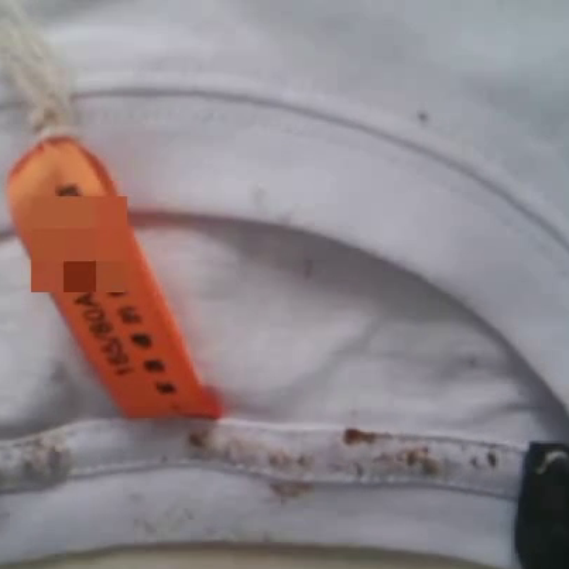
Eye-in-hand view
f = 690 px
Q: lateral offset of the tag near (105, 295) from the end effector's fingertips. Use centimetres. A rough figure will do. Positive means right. -2
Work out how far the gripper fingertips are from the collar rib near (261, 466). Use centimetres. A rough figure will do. 1
